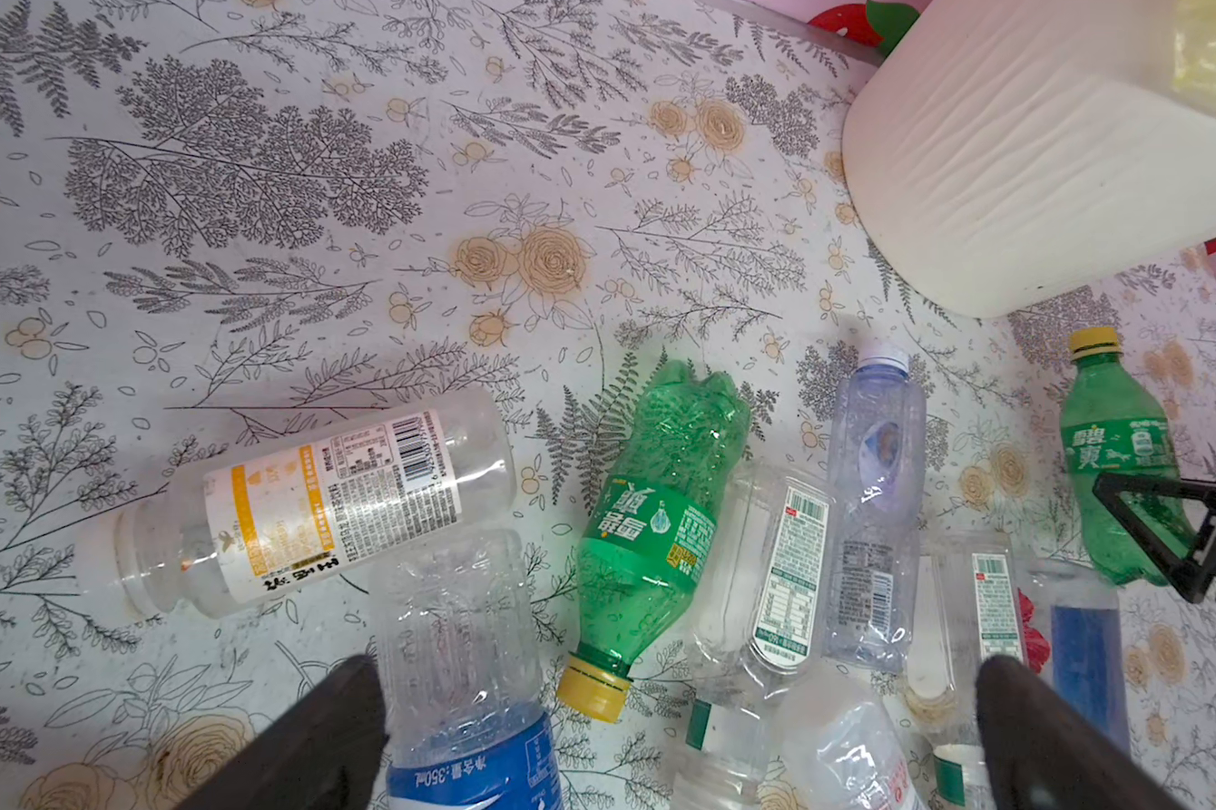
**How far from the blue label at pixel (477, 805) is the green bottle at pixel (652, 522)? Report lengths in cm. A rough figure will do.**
12

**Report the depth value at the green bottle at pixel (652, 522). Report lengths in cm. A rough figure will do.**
28

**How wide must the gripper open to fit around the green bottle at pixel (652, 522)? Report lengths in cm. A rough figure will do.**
6

